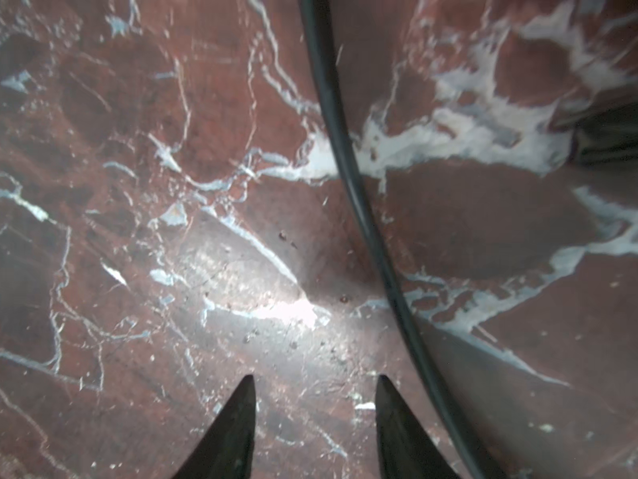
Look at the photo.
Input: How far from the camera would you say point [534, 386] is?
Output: Maybe 118 millimeters.
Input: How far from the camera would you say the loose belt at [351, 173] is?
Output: Maybe 108 millimeters.
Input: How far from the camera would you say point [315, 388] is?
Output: Maybe 136 millimeters.
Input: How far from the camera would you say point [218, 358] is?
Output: Maybe 141 millimeters.
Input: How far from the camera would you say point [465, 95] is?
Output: Maybe 96 millimeters.
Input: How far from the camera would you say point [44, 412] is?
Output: Maybe 174 millimeters.
